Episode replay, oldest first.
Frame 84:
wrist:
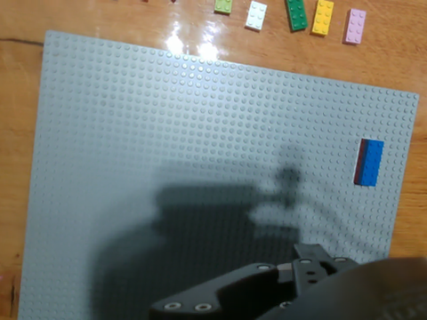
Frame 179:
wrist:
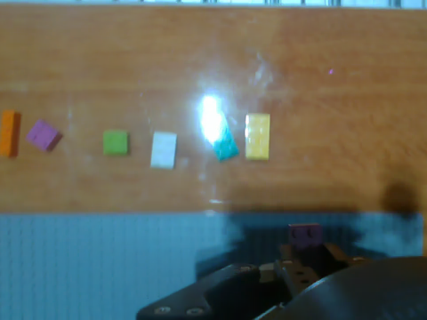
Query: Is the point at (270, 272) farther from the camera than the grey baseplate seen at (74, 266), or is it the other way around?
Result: the grey baseplate seen at (74, 266)
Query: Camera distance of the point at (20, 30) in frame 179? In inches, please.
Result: 11.7 in
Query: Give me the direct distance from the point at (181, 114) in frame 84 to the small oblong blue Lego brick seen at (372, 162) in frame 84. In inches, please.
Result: 8.0 in
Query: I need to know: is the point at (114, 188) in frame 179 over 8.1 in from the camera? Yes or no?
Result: yes
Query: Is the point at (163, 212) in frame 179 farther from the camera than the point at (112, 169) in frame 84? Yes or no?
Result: no
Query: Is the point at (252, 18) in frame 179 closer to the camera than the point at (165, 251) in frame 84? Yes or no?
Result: yes
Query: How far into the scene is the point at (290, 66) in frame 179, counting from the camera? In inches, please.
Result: 11.5 in
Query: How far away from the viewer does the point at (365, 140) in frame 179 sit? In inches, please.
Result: 11.5 in
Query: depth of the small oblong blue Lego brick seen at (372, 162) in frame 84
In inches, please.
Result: 16.2 in
